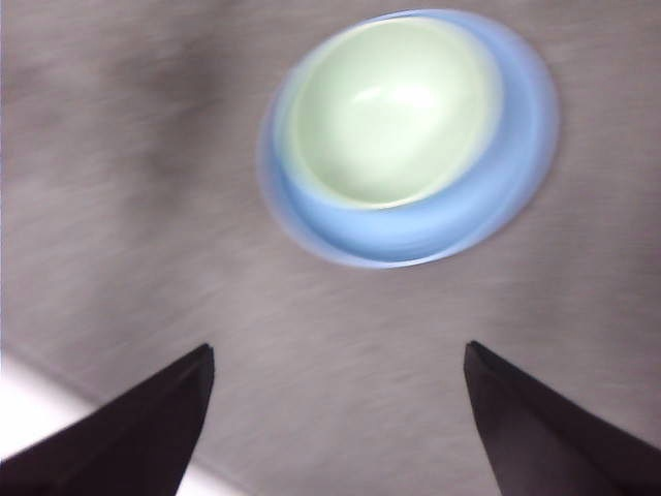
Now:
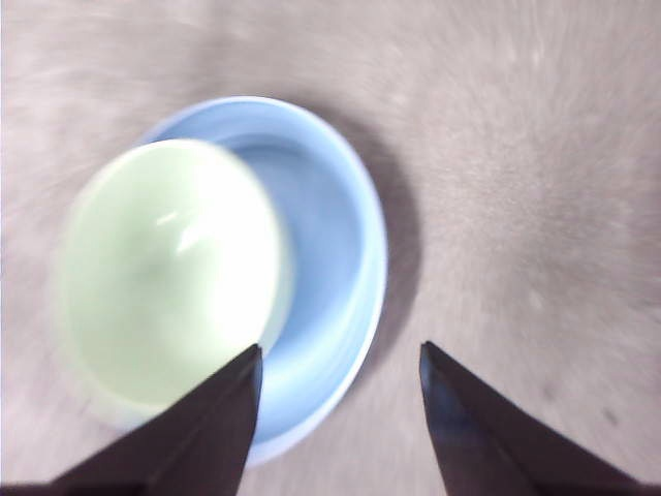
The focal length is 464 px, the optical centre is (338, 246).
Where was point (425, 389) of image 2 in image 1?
on the gripper
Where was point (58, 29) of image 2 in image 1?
out of view
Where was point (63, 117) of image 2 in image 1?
out of view
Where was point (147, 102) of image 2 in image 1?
out of view
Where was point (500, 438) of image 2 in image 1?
on the gripper
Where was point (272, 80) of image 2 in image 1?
out of view
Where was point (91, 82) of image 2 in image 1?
out of view
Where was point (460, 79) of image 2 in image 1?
out of view
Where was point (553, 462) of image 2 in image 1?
on the gripper
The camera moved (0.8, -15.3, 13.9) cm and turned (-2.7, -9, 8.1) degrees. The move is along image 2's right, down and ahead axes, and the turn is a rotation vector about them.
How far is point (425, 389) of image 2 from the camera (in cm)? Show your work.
Match in image 1: it moves with the camera, so can't triangulate
Depth by eye: about 11.4 cm
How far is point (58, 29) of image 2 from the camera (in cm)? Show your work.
Match in image 1: out of view, so can't triangulate
Depth by eye: about 38.7 cm
